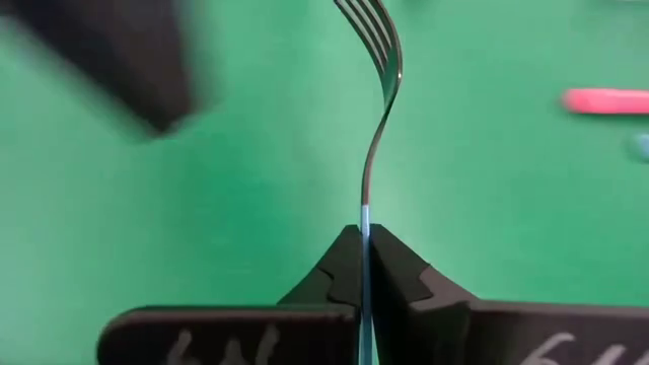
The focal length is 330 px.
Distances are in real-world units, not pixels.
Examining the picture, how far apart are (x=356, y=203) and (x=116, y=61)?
154mm

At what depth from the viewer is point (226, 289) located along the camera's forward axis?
7.48 inches

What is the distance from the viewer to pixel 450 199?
212 mm

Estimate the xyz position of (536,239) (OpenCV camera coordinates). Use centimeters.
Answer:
(13.4, 3.6, 20.7)

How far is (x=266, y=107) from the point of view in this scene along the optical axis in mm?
226

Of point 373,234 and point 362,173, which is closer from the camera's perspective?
point 373,234

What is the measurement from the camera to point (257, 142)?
0.218m

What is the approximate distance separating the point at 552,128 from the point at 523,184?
5.1 centimetres

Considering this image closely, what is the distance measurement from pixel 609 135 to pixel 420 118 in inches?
5.41

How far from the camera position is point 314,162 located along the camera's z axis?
216 millimetres

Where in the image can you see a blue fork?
(391,85)

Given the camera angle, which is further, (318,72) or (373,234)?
(318,72)

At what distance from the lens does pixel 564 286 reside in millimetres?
199

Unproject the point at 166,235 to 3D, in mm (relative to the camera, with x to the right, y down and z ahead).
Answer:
(-95, 31, 198)

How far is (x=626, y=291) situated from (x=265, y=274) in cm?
22.0

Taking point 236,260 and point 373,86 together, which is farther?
point 373,86

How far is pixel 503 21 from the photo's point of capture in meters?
0.260

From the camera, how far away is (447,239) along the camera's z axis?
0.205 meters
